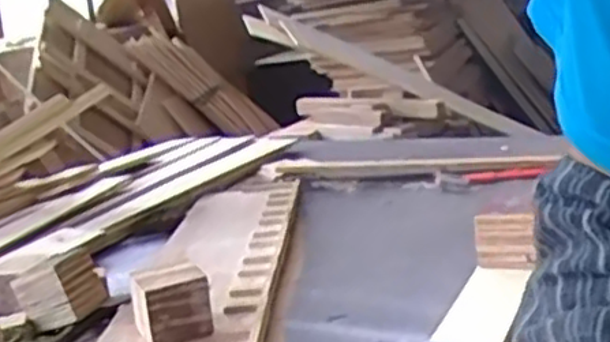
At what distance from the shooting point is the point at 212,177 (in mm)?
1972

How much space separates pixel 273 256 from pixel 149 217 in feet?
1.504

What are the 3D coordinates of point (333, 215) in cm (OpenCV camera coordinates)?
(5.6, 8.8, 161.0)

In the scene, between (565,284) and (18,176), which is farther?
(18,176)

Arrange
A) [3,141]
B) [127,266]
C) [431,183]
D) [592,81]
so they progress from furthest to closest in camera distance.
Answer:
[431,183] → [3,141] → [127,266] → [592,81]

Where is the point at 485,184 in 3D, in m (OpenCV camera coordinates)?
(0.370, 0.028, 1.697)

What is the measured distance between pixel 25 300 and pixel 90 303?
88 millimetres

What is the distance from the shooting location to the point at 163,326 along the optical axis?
1010mm

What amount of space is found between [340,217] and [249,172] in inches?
18.48

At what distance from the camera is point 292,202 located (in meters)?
1.687

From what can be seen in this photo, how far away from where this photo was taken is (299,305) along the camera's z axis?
1.151 meters

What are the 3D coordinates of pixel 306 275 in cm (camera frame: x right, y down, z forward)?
(0.2, 16.4, 128.2)

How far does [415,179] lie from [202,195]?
479mm

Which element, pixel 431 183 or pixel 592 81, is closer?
pixel 592 81

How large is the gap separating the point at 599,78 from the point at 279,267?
938 mm

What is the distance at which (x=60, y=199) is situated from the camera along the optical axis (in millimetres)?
1737

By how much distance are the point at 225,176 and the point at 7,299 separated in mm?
878

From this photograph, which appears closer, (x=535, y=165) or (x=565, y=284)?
(x=565, y=284)

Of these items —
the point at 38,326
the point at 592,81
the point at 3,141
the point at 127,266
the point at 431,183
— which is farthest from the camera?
the point at 431,183

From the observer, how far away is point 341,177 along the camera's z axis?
1.883 meters

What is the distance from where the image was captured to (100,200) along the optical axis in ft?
5.642

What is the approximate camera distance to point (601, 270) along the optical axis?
394 millimetres

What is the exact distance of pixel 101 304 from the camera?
1165 mm
